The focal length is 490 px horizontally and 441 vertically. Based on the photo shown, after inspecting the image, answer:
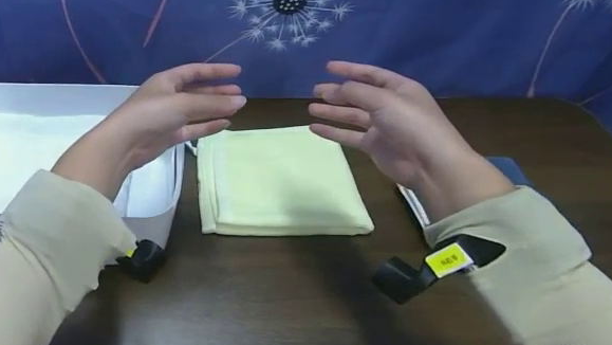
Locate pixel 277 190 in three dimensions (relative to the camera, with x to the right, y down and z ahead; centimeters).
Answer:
(-3.3, 2.3, 59.5)

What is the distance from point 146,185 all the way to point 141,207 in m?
0.036

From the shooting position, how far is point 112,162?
1.045ft

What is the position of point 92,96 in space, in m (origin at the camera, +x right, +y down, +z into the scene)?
(-0.267, -0.109, 0.586)

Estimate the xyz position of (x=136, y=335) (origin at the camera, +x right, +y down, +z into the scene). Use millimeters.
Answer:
(-153, 171, 442)

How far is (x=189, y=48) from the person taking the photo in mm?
634

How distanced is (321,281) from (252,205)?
4.48 inches

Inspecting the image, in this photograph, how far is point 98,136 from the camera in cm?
31.1

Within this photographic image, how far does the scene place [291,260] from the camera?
557mm

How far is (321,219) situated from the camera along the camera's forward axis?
1.905 feet

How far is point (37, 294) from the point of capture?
0.263m

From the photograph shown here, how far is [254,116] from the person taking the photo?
70.6 centimetres

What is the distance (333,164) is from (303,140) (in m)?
0.061

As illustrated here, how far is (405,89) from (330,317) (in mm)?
259

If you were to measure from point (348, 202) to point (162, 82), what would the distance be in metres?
0.307

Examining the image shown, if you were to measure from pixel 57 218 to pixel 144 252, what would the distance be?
75 millimetres

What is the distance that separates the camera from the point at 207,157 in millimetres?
611

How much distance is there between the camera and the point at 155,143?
1.135 ft
